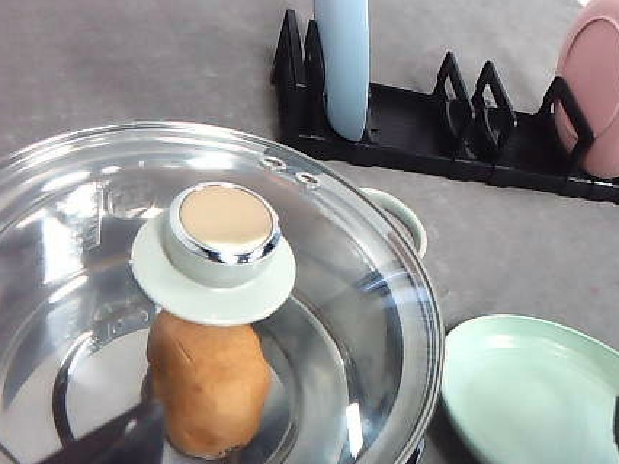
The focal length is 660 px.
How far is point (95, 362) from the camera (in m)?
0.39
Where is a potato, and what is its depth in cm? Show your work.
Position in the image: (211, 371)
Opposite edges: (152, 379), (266, 398)
Apparent size = √((266 - 152)² + (398 - 379)²) = 116 px
Physical size ≈ 6.1 cm
Depth = focal length · physical size / apparent size = 660 · 6.1 / 116 = 34.7 cm
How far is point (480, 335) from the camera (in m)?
0.54
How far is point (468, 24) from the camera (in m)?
0.94
